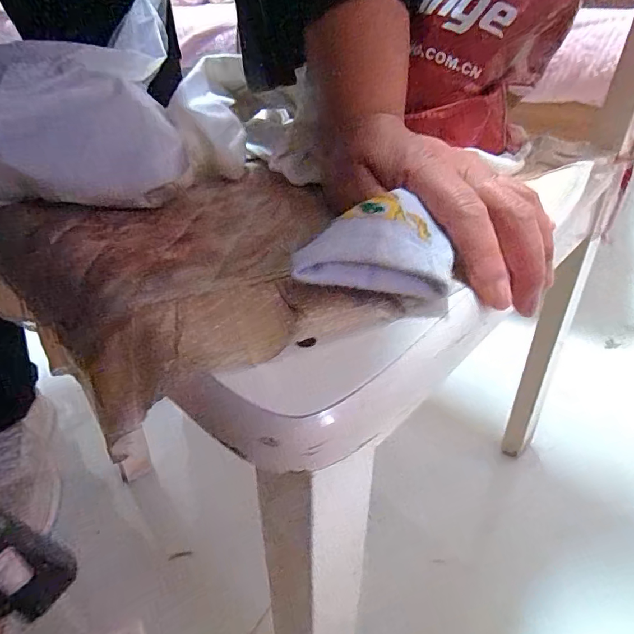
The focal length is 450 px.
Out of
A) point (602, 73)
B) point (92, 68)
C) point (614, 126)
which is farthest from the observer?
point (602, 73)

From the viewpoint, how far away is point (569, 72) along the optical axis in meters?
0.618

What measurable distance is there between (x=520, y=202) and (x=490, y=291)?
5.3cm

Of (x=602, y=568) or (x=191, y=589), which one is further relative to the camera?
(x=602, y=568)

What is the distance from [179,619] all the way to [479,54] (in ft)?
1.872

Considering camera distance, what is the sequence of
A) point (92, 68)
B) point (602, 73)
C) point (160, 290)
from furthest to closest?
point (602, 73) → point (92, 68) → point (160, 290)

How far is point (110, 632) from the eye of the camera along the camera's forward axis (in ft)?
1.183

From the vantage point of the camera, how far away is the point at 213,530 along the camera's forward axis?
0.548 metres

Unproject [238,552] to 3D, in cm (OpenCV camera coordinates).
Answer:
(-8.8, 26.9, 53.3)

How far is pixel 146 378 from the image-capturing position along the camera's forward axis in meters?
0.175

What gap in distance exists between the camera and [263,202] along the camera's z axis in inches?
11.18

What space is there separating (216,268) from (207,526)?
43.5cm

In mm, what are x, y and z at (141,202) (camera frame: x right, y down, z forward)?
(-101, -67, 266)

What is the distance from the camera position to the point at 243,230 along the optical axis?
25.2cm

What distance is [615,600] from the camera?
1264mm

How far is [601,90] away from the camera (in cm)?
57.7

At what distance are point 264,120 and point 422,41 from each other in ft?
0.520

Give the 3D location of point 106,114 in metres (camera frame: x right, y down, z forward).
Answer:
(-0.120, -0.117, 0.264)

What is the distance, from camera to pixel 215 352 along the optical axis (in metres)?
0.167

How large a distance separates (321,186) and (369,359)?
0.159 metres

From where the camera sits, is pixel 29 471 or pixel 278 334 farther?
pixel 29 471

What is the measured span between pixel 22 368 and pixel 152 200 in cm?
46.9
